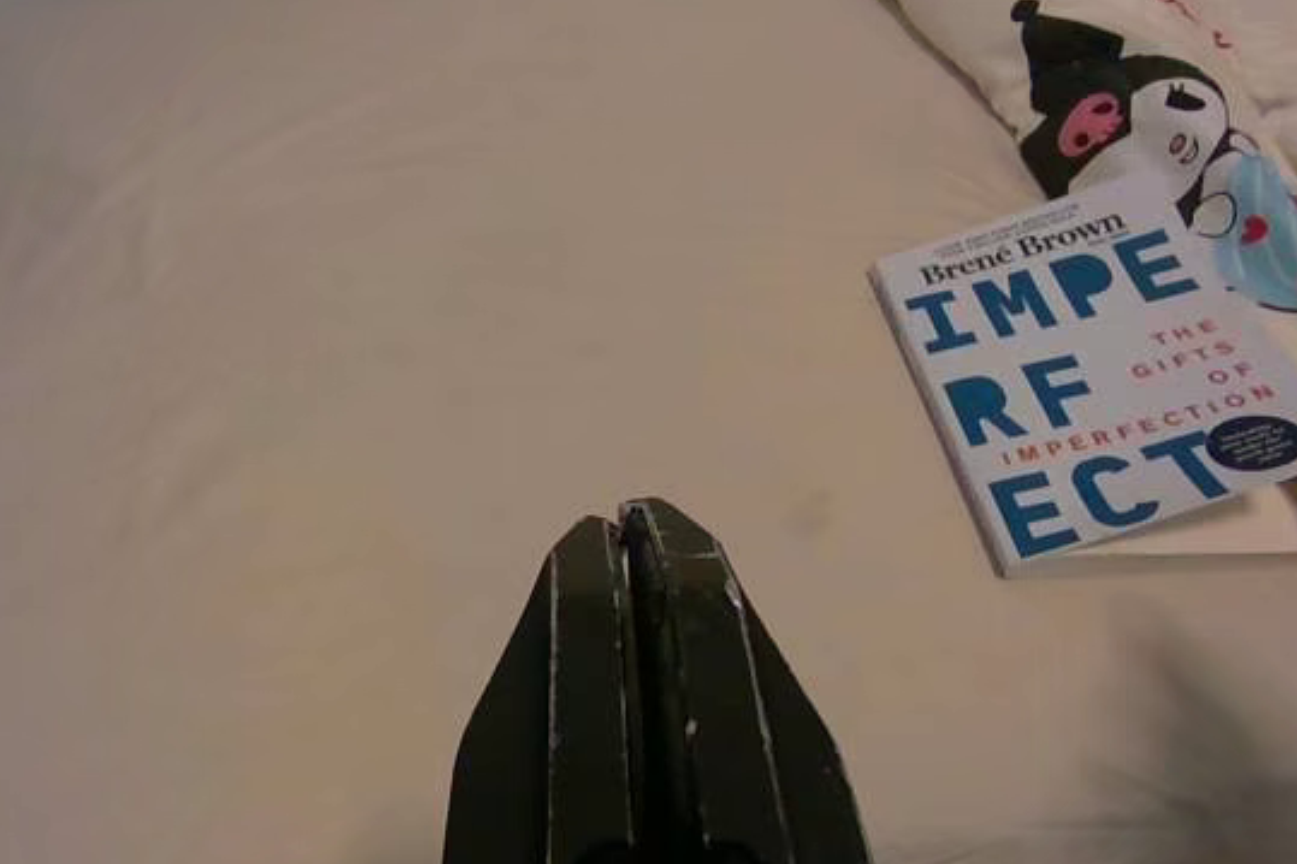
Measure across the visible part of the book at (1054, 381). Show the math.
Real size: about 15.4 cm
Edge pixels: (939, 428), (1249, 304)
Apparent size = sqrt((1249 - 939)^2 + (428 - 304)^2) = 334 px
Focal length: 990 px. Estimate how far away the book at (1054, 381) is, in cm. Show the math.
Depth = focal length * real size / apparent size = 990 * 15.4 / 334 = 45.6 cm
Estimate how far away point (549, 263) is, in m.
0.584
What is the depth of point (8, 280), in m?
0.619
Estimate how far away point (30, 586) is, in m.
0.464
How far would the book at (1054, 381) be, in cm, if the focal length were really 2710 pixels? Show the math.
Depth = focal length * real size / apparent size = 2710 * 15.4 / 334 = 125.0 cm
